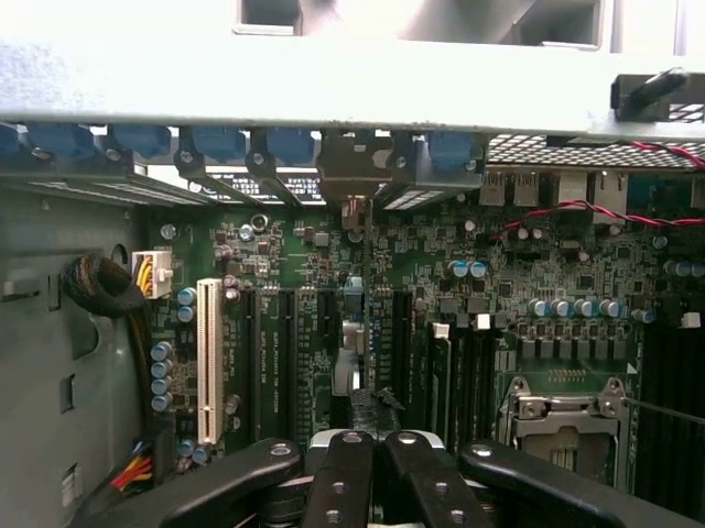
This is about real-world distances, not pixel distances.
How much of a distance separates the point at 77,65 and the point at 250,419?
0.20 m

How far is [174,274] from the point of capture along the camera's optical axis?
232 mm

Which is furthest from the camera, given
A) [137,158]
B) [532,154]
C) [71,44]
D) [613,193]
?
[613,193]

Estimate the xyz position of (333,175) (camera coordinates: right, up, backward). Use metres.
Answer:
(-0.005, 0.027, -0.124)

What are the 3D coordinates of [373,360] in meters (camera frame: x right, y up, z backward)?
(0.012, -0.050, -0.238)

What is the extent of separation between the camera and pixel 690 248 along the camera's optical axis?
242mm

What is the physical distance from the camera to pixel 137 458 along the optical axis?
0.682ft

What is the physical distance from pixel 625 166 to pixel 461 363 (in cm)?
12.6

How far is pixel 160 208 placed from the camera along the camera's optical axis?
0.23m

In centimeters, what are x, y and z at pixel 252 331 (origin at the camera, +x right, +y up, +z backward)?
(-5.2, -3.3, -22.7)

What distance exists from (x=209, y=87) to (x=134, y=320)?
0.18 metres

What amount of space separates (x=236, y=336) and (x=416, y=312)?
0.325 feet

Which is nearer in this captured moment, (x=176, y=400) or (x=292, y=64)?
(x=292, y=64)

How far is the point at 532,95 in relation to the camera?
84mm

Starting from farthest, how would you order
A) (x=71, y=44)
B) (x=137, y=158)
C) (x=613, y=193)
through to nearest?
1. (x=613, y=193)
2. (x=137, y=158)
3. (x=71, y=44)

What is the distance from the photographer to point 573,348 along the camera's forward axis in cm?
23.8

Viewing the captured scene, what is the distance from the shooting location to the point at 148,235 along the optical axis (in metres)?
0.23

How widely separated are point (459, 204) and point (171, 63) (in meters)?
0.18

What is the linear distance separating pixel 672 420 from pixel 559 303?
0.330 ft

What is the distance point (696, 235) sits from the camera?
242mm

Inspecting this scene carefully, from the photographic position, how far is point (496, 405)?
243mm

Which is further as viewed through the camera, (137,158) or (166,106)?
(137,158)

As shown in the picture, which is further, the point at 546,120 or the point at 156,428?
the point at 156,428
